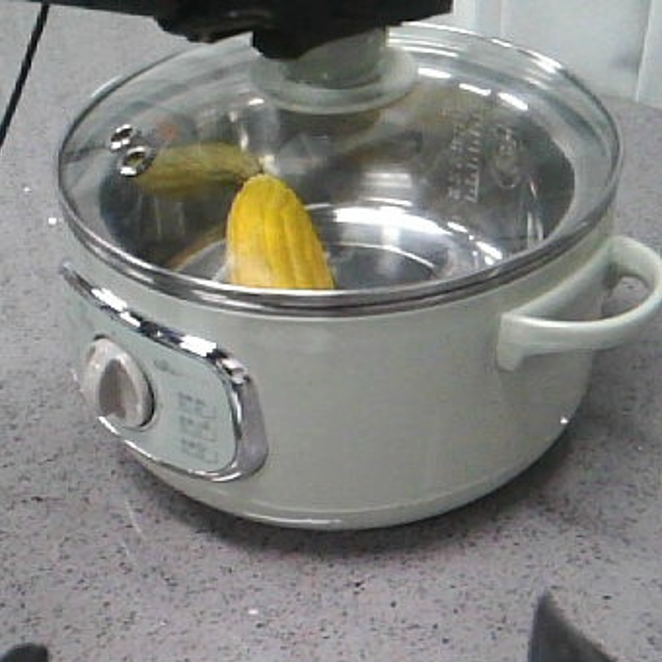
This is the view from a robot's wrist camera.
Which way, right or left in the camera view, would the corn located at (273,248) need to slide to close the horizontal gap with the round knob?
Left
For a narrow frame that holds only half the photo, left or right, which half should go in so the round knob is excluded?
Right
